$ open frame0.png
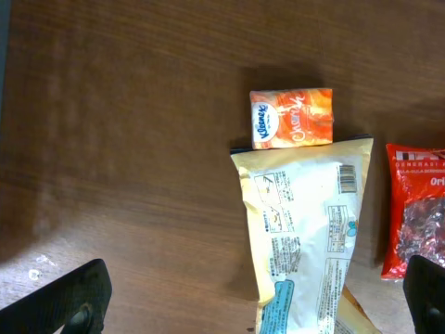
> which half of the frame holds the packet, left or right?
right
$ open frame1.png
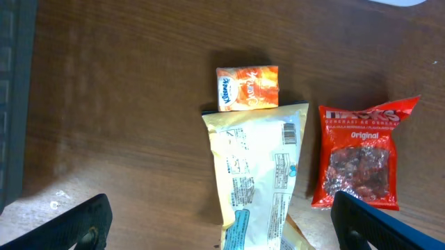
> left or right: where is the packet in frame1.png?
right
